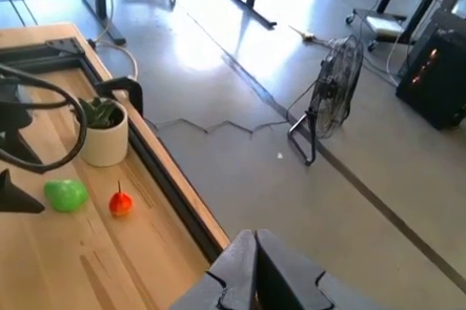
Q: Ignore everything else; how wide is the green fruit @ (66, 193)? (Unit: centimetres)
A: 5.4 cm
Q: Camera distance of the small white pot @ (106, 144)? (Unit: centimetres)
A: 49.3 cm
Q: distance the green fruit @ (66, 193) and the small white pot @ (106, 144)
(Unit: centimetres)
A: 8.9 cm
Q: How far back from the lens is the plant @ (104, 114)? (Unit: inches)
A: 19.3 in
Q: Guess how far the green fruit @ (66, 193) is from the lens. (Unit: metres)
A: 0.458 m
